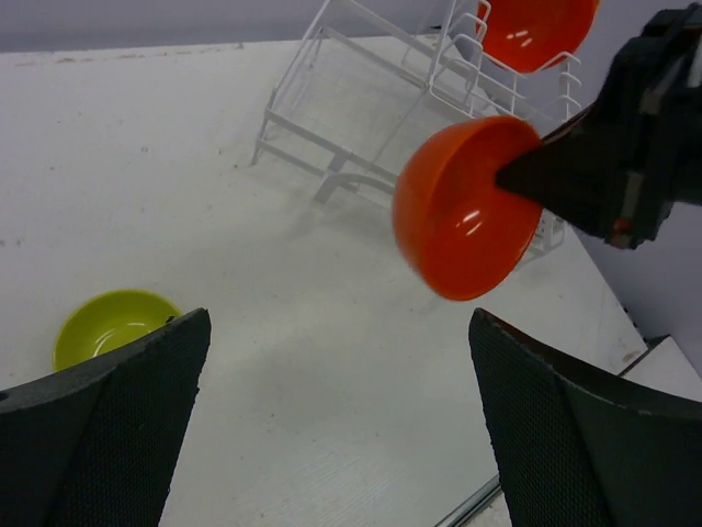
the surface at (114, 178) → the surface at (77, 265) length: 112 mm
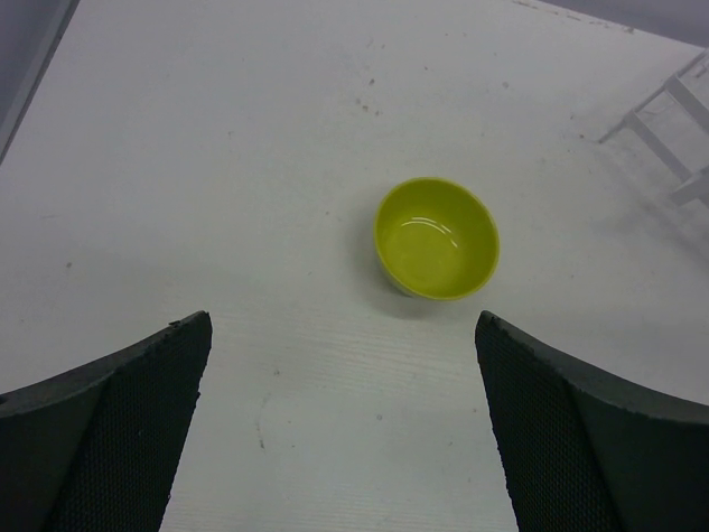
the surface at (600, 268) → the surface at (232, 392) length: 384 mm
